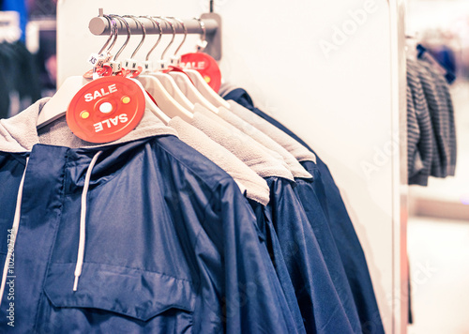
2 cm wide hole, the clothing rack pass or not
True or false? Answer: false
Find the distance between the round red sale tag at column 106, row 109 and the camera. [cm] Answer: 116.1 cm
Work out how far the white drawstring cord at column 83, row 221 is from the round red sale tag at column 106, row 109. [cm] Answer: 17.3 cm
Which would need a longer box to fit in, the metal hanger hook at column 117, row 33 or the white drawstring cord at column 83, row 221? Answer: the white drawstring cord
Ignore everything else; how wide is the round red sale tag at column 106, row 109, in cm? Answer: 12.1 cm
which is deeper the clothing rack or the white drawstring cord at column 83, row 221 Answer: the clothing rack
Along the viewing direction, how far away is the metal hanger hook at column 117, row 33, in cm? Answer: 122.8 cm
